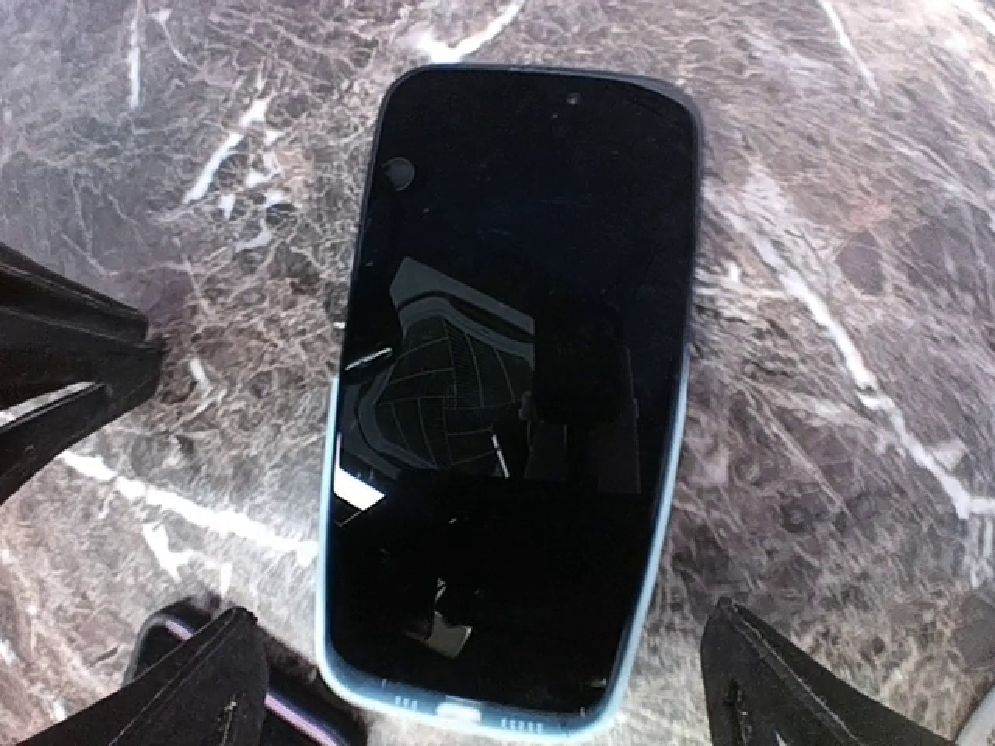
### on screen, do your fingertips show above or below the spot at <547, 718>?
above

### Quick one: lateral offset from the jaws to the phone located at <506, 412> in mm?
right by 4 millimetres

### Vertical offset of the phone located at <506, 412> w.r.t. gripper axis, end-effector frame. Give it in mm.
up by 35 millimetres

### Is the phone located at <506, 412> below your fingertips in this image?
no

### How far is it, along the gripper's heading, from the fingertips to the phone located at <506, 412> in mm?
30 millimetres

